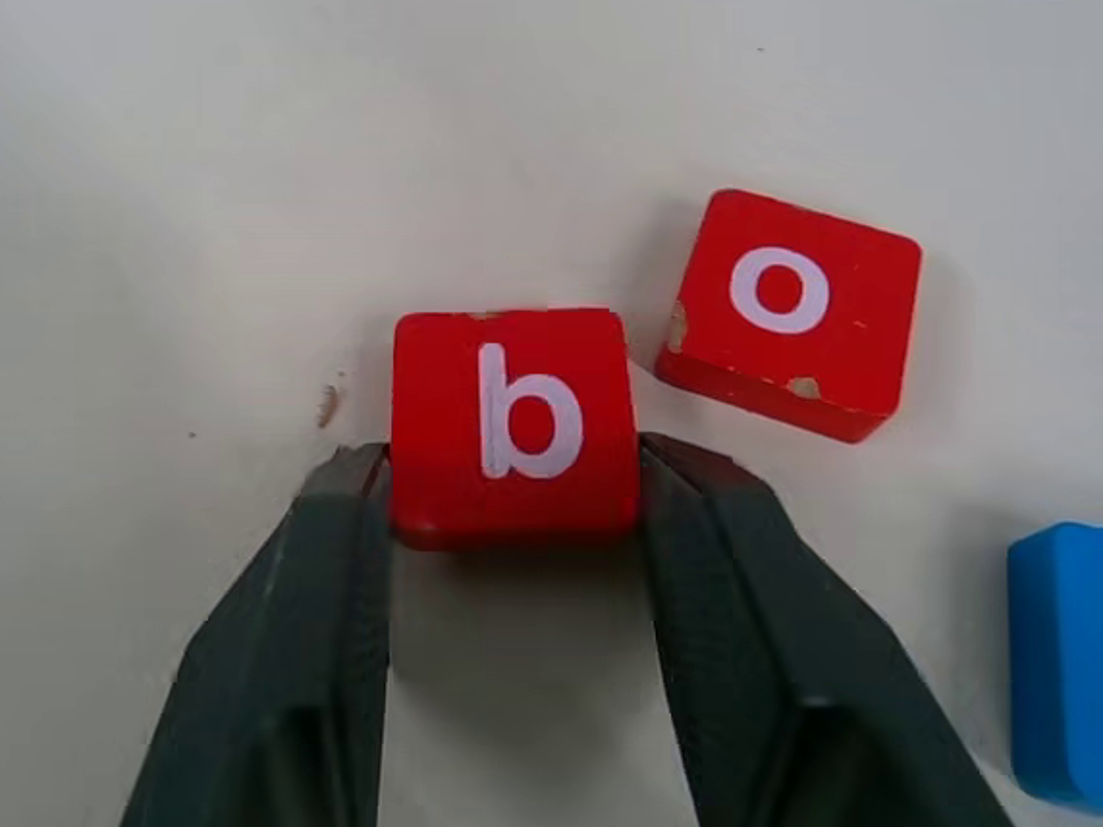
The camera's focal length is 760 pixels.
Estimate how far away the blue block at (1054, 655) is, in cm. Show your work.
Physical span ≈ 3.2 cm
Edge pixels: (1054, 525), (1054, 802)
Span in pixels = 802 - 525 = 277 px
Distance = focal length × physical span / span in pixels = 760 × 3.2 / 277 = 8.8 cm
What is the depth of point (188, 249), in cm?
12.5
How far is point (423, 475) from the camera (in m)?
0.098
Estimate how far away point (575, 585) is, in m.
0.104
